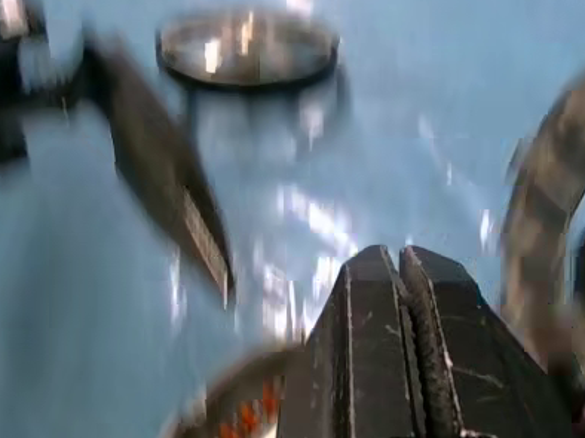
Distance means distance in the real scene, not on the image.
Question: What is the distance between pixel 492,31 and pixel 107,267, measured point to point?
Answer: Around 21.3 centimeters.

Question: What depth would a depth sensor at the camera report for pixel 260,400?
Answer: Roughly 14.9 centimeters from the viewpoint.

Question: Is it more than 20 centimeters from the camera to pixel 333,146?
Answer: Yes

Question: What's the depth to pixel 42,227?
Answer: It's roughly 24.8 centimeters from the lens.

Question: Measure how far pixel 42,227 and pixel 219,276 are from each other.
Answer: That's roughly 14.5 centimeters.

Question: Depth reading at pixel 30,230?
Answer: Maybe 24.8 centimeters.

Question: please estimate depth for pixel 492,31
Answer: 28.6 centimeters or so.

